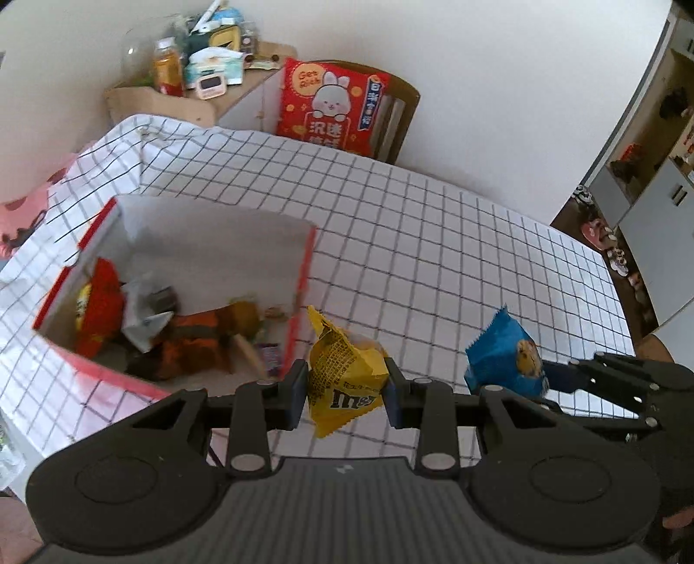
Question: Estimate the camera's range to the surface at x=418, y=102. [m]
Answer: The camera is 1.036 metres from the surface at x=418, y=102.

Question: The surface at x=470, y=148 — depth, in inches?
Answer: Depth: 44.7 inches.

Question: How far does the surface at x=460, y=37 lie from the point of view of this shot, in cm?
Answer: About 79.9 centimetres.

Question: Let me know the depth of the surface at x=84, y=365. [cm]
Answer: It's roughly 24.1 centimetres from the lens.

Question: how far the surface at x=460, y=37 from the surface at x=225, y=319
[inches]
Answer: Close to 44.3 inches.

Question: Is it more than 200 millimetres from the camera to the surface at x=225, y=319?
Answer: Yes

